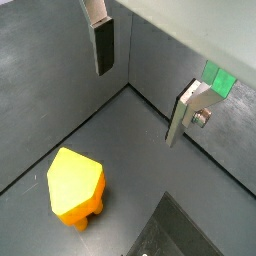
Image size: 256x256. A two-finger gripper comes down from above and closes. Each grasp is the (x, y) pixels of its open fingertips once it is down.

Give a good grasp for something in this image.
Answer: [[49, 219], [105, 165]]

